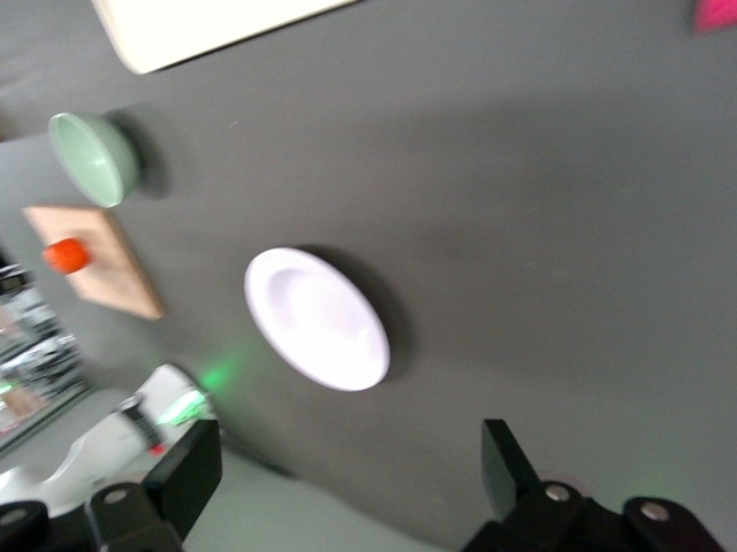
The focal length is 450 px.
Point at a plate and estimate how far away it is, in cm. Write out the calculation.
Location: (318, 317)
Opposite edges: (255, 257), (379, 382)
Size in the image = √((379 - 255)² + (382 - 257)²) = 176 px
Actual size ≈ 21.8 cm
Distance = focal length × actual size / size in the image = 450 × 21.8 / 176 = 55.7 cm
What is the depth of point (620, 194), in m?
0.323
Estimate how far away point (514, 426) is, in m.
0.515
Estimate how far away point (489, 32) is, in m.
0.313
